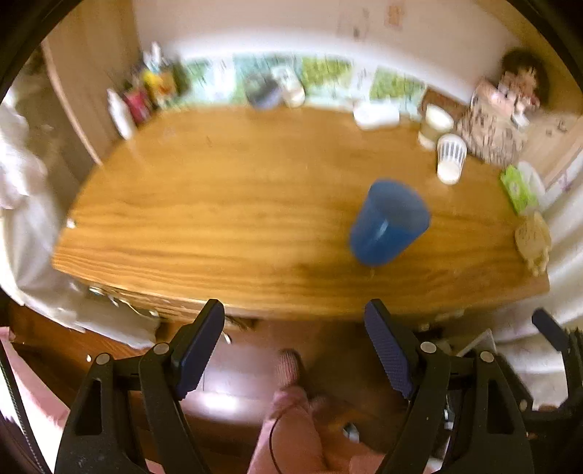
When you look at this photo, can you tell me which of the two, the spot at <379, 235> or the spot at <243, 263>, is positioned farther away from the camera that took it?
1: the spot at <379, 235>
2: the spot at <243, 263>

2

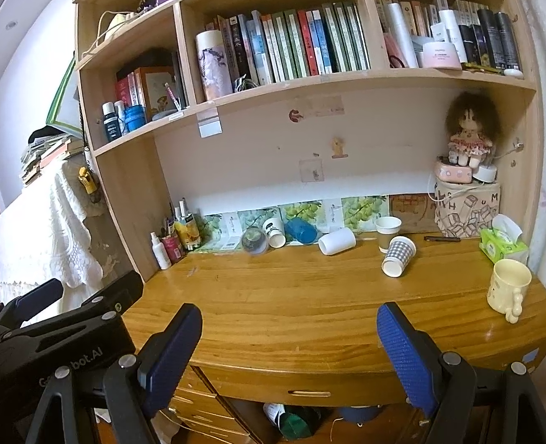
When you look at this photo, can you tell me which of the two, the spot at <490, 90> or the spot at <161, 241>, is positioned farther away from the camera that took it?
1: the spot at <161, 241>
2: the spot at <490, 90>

1

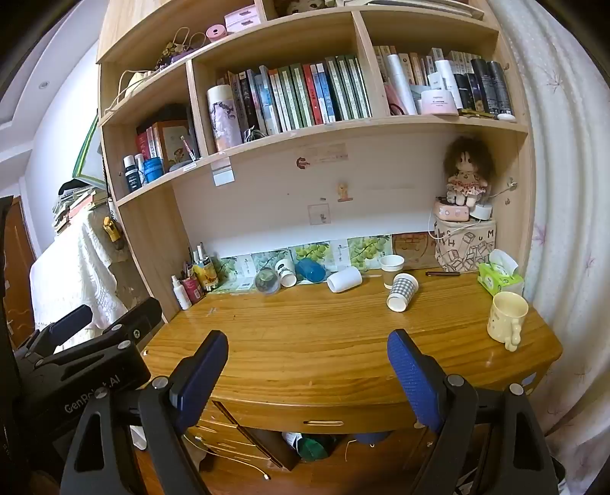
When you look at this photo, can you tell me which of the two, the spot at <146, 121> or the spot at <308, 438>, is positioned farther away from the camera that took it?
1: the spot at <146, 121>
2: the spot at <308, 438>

2

